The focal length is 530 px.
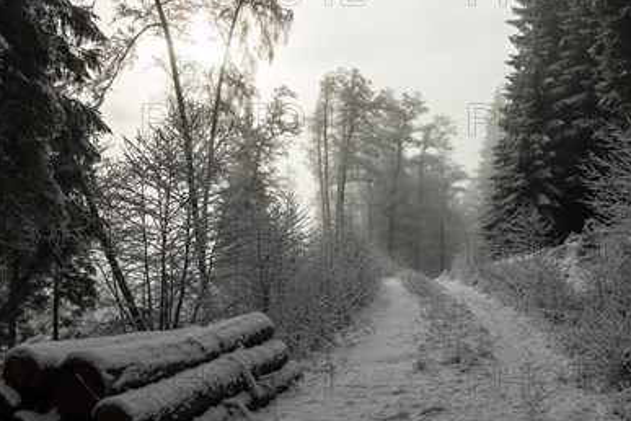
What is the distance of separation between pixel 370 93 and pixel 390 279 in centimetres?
1429

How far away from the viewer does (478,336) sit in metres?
12.6

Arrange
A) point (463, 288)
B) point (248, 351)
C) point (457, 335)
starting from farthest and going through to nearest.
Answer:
1. point (463, 288)
2. point (457, 335)
3. point (248, 351)

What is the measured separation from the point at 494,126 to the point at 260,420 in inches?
1976

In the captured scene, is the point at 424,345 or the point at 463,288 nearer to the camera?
the point at 424,345

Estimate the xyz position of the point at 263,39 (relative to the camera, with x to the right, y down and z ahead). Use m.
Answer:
(-1.63, -5.33, 16.02)

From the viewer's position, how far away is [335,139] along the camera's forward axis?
132ft

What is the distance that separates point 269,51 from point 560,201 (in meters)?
15.2

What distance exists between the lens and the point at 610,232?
11.0m

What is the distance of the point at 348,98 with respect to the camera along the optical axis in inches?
1519

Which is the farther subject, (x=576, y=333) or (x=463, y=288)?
(x=463, y=288)

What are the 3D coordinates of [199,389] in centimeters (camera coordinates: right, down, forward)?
(-145, 222, 679)

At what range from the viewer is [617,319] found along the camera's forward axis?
347 inches

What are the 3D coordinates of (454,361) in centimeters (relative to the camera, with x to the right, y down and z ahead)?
(257, 277, 1017)

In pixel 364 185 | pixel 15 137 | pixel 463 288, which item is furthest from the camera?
pixel 364 185

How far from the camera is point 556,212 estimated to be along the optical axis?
78.3 feet

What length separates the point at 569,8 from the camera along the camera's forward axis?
2397cm

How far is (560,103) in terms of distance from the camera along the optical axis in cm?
2288

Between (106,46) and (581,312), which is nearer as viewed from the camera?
(581,312)

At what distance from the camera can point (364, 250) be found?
21942 millimetres

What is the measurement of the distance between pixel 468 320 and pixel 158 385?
10981mm

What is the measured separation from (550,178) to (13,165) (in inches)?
824

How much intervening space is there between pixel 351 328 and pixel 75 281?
8242mm
